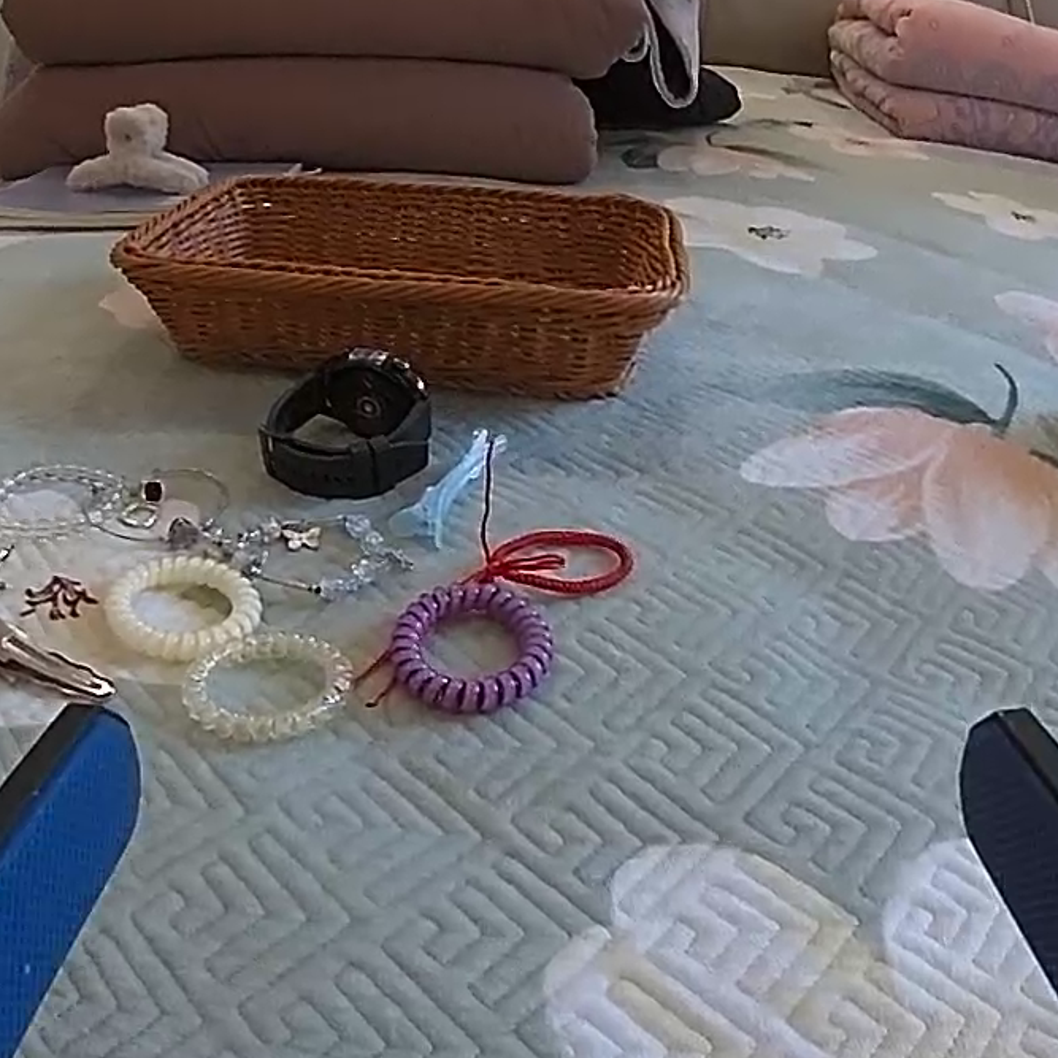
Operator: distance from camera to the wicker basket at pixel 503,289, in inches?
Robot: 17.0 inches
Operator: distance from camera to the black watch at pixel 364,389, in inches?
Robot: 16.5 inches
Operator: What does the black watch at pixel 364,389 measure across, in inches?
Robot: 2.8 inches
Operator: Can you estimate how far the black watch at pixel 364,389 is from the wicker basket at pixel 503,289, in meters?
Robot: 0.076 meters
